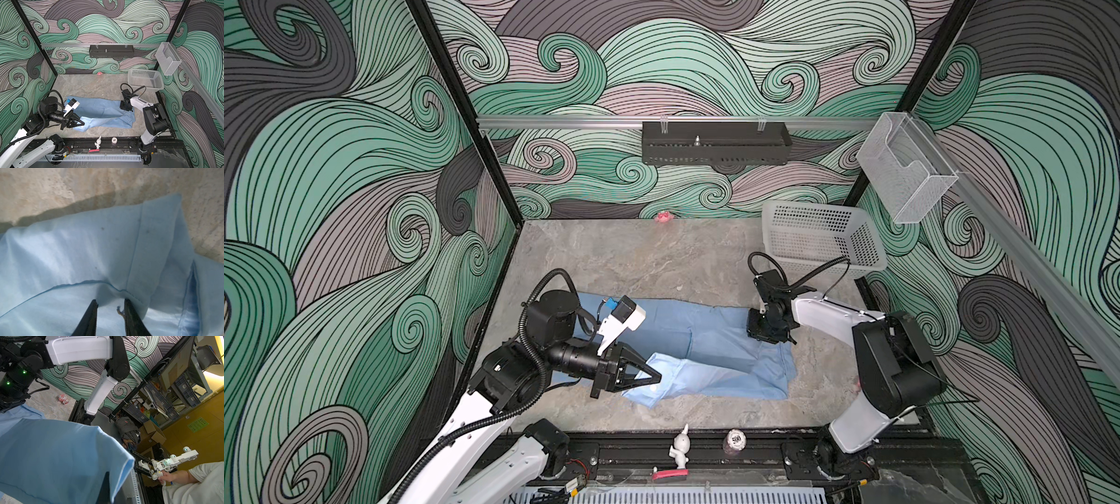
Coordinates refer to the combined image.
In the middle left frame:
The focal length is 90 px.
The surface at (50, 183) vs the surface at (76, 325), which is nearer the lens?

The surface at (50, 183).

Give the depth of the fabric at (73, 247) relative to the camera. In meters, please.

Approx. 0.088 m.

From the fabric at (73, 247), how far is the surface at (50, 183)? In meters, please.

Approx. 0.063 m.

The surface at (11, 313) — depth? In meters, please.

Approx. 0.121 m.

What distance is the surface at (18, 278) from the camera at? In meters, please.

Approx. 0.102 m.

